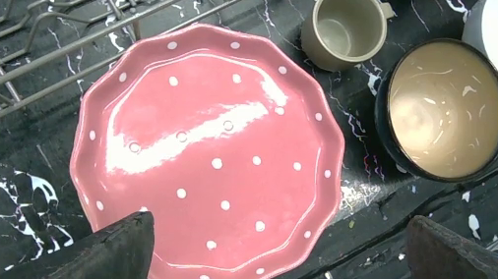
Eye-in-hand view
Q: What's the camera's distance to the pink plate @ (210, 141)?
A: 32.0 cm
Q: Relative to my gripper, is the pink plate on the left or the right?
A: left
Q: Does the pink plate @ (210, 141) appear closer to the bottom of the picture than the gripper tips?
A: no
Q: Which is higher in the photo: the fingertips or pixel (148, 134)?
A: pixel (148, 134)
